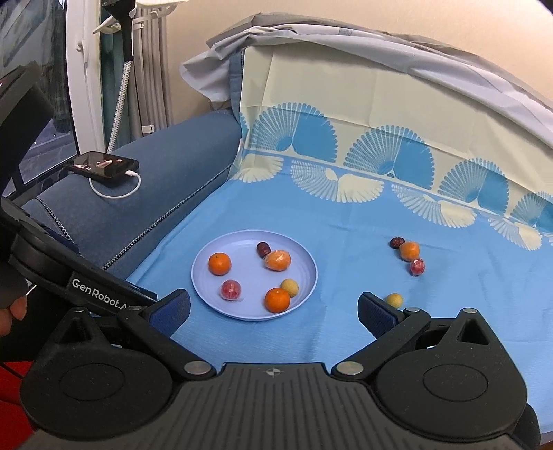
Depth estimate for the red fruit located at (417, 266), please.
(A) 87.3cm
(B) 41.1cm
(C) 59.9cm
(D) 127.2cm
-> B
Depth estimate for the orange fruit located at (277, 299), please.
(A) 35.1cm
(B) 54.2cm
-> A
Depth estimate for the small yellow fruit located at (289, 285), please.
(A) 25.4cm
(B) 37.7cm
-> B
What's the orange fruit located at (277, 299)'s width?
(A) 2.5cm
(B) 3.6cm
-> B
